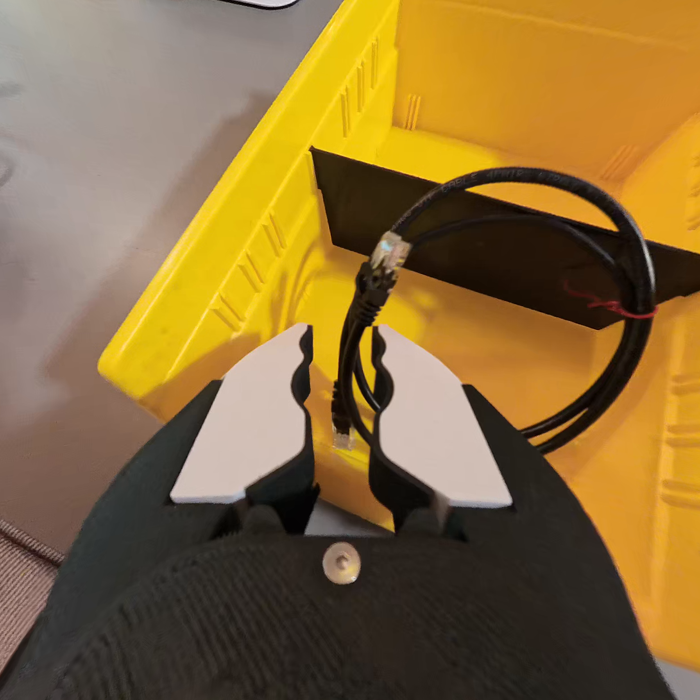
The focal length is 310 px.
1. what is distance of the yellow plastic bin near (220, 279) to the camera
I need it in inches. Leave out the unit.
5.2
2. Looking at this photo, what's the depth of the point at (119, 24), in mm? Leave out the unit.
317
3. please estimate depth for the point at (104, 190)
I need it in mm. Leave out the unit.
248
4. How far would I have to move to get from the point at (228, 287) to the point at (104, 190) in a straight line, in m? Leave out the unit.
0.209
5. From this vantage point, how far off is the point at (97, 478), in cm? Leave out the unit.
18.1
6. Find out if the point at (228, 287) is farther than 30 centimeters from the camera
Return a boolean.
false
